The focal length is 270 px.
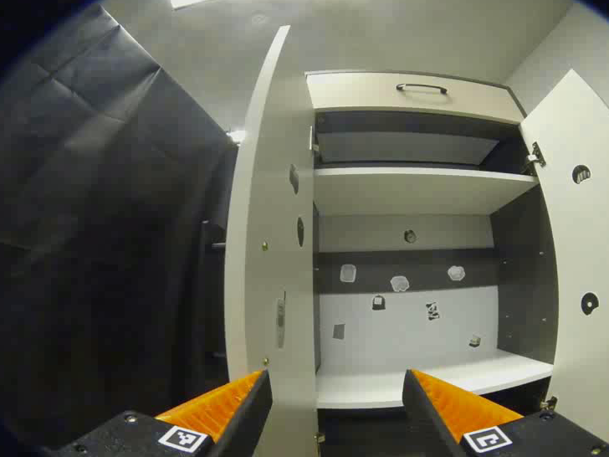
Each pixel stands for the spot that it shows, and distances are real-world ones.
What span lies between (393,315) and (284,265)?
45.2 cm

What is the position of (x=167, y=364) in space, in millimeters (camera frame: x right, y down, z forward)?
(-414, 425, 606)

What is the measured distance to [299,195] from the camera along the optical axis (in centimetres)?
31.4

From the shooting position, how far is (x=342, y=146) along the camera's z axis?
634 millimetres

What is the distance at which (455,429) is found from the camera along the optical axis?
60 millimetres

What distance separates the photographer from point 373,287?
1.961 feet

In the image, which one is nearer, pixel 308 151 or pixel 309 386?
pixel 309 386

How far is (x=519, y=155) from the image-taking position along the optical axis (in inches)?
16.72

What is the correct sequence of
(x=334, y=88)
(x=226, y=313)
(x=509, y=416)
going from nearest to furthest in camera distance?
(x=509, y=416), (x=226, y=313), (x=334, y=88)

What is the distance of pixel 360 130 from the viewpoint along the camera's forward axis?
0.561m

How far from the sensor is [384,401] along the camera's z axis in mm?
315

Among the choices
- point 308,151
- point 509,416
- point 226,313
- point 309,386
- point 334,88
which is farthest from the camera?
point 334,88

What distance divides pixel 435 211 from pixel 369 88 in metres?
0.366

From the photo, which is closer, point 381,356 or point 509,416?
point 509,416

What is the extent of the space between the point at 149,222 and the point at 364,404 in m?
0.700

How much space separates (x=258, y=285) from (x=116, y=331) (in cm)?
55.7

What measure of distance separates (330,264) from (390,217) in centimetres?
20.1

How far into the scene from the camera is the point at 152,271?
25.40 inches

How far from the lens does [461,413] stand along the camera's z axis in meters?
0.070

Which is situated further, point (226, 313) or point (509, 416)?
point (226, 313)

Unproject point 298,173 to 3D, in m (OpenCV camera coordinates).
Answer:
(-0.009, -0.075, 0.317)

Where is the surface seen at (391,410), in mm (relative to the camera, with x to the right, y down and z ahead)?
(199, 498, 478)

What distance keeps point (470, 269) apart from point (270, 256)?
0.573 m
